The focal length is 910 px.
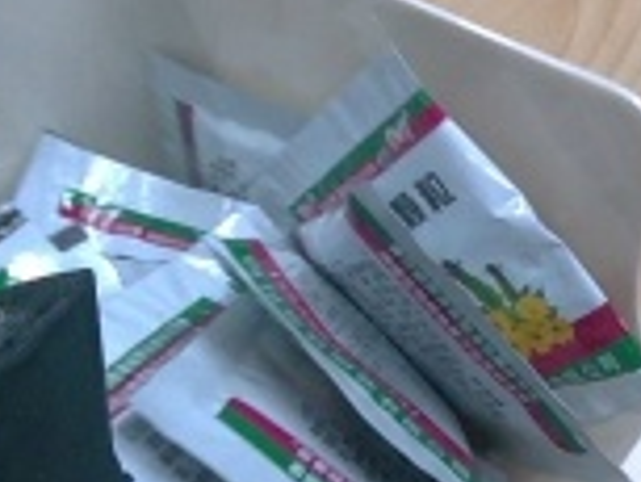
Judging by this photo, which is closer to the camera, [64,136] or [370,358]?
[370,358]

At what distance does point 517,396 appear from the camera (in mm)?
151

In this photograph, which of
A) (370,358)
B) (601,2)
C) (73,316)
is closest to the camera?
(73,316)

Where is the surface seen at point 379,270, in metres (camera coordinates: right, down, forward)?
(0.011, 0.005, 0.159)

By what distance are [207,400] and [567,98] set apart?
0.251ft

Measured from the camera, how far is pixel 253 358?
0.499ft

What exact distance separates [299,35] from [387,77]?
30mm

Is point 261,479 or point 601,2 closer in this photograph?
point 261,479

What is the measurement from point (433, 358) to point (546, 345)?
24 millimetres

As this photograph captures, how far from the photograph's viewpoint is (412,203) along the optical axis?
16.9cm

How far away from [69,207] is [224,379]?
0.305 ft

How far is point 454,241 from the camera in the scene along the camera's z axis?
0.169m

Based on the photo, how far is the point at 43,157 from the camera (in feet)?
0.714

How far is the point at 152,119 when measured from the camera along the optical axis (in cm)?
23.4

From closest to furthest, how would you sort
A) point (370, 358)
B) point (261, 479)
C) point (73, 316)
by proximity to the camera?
point (73, 316) < point (261, 479) < point (370, 358)

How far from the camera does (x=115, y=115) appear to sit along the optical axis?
0.227m

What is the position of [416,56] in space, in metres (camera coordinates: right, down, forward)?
(0.018, -0.033, 0.167)

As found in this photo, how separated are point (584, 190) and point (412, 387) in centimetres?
4.7

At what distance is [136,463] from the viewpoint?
0.126m

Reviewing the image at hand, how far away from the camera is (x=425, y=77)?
169 mm

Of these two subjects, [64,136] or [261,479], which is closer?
[261,479]

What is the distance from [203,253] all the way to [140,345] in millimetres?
34

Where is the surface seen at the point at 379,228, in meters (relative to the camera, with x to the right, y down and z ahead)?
(0.011, -0.002, 0.158)
